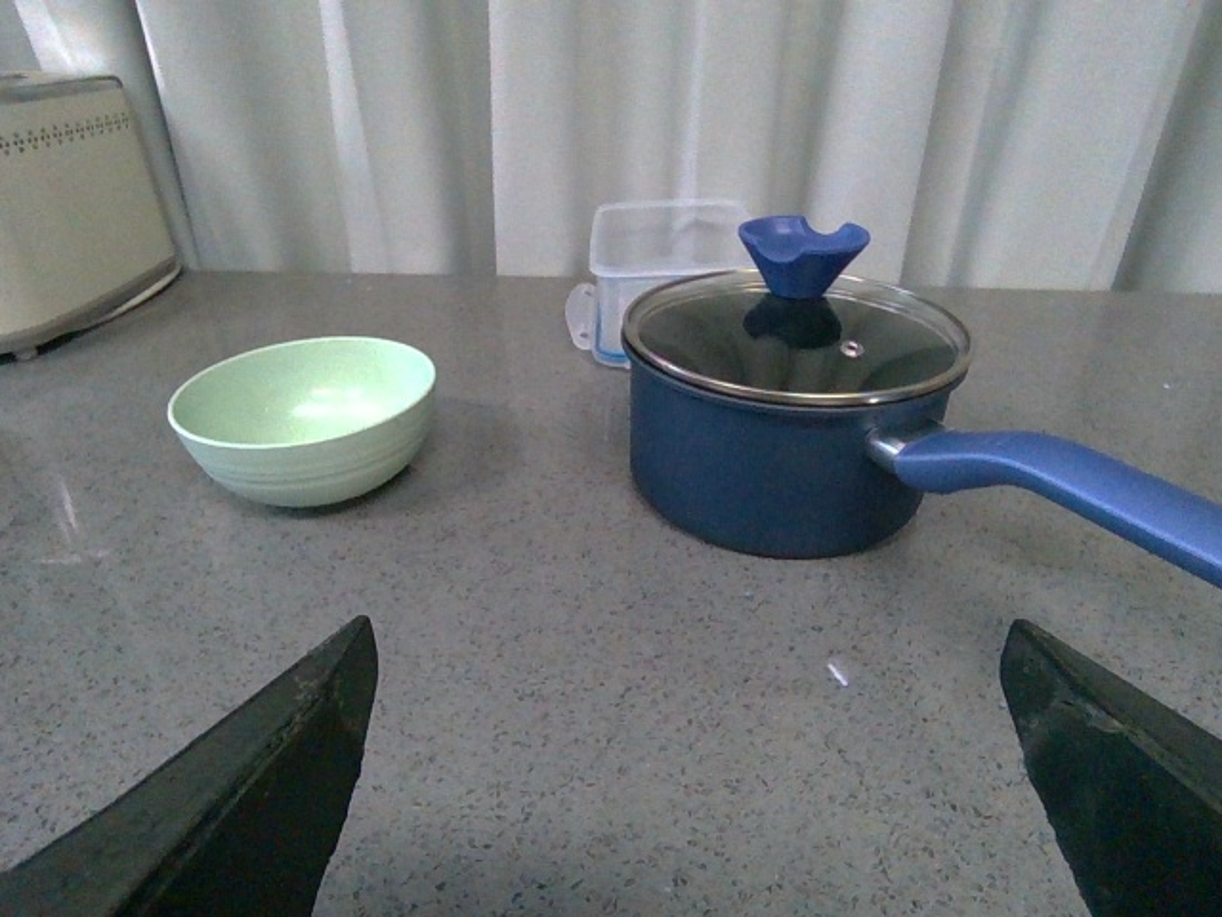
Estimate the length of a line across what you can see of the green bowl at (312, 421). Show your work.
Actual span ≈ 12.6 cm
Opposite edges: (168, 421), (430, 421)
Span in pixels = 430 - 168 = 262 px
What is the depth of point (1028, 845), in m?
0.238
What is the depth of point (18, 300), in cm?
56.0
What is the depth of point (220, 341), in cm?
61.0
